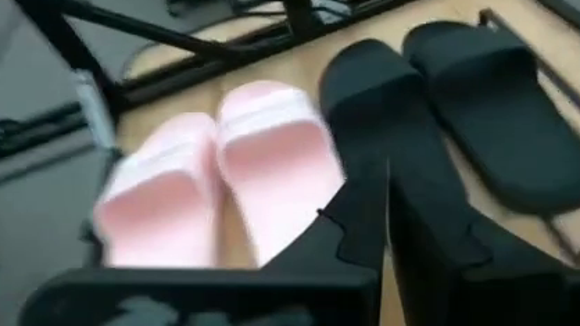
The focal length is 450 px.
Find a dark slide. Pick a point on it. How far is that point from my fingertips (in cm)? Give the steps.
Where the fingertips would meet: pixel (381, 175), depth ≈ 10.9 cm
Dark slide: pixel (523, 149), depth ≈ 32.8 cm
Ahead = object depth − fingertip depth = 32.8 − 10.9 = 21.9 cm
Right of the fingertips ≈ 12.5 cm
Down from the fingertips ≈ 1.8 cm
Straight-line distance = √(ahead² + right² + down²) = √(21.9² + 12.5² + 1.8²) = 25.3 cm
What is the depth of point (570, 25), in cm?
67.4
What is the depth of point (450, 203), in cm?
7.8
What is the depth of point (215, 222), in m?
0.361
